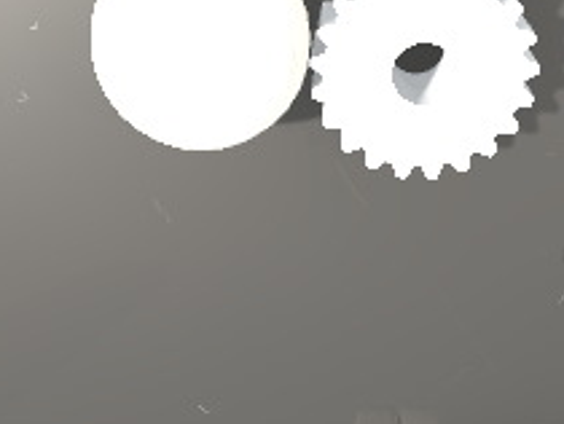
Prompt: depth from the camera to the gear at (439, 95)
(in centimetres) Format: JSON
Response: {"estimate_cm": 19.3}

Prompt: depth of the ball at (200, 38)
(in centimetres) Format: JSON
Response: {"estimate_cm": 16.8}

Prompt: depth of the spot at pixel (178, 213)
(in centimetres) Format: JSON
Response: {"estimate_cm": 22.9}

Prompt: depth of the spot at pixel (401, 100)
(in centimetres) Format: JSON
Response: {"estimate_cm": 19.0}

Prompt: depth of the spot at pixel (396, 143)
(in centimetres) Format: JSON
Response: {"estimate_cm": 19.4}

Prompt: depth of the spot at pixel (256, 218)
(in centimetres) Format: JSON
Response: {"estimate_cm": 22.8}

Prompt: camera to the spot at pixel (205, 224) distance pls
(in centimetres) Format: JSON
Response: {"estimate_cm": 23.0}

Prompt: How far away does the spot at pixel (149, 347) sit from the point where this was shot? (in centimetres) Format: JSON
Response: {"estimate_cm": 24.5}

